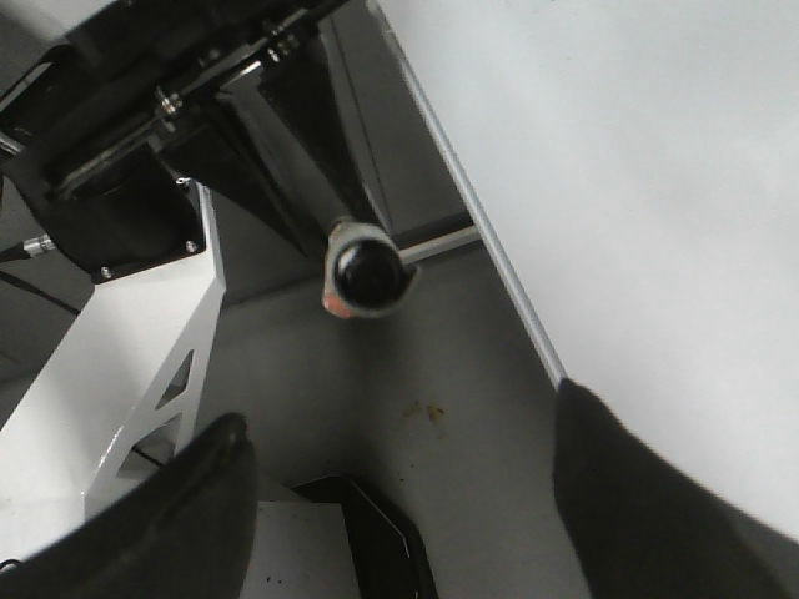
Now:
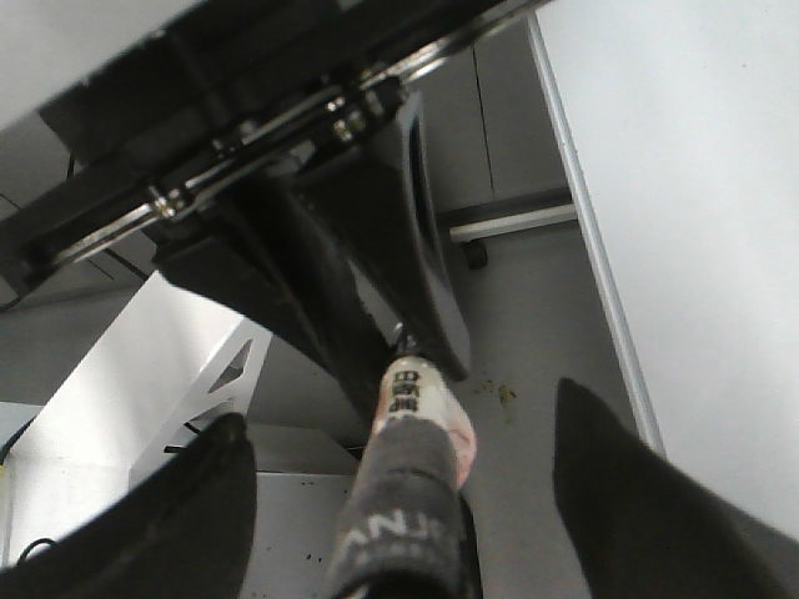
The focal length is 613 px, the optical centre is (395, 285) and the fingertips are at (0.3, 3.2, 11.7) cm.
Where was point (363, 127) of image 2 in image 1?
[297, 45]
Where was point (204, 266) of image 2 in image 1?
[203, 151]
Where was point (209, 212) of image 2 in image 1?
[196, 111]
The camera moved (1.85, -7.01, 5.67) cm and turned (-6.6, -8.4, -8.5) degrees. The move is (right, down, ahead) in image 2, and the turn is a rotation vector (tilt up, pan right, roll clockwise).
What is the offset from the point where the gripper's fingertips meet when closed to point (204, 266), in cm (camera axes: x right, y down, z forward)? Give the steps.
Same point in image 1: (203, 151)
Lens distortion: small
Without the rotation = (203, 151) rotated by (6.6, 8.4, 8.5) degrees = (320, 60)
Disparity in y = 60 - 266 = -206 px
Pixels from centre = 60 - 285 = -225 px
Depth = (focal length × move down - pixels from centre × move ahead) / disparity = (613 × (-7.01) - (-225) × 5.67) / (-206) = (-4297.13 - (-1275.75)) / (-206) = -3021.38 / (-206) = 14.7 cm
Right of the camera = (x - centre x) × depth / focal length = (204 - 395) × 14.7 / 613 = -4.6 cm
Down from the camera = (y - centre y) × depth / focal length = (266 - 285) × 14.7 / 613 = -0.5 cm
Offset = (right, down, depth) - fingertips = (-4.6, -0.5, 14.7) - (0.3, 3.2, 11.7) = (-4.9, -3.7, 3.0) cm
Between the fingers? no
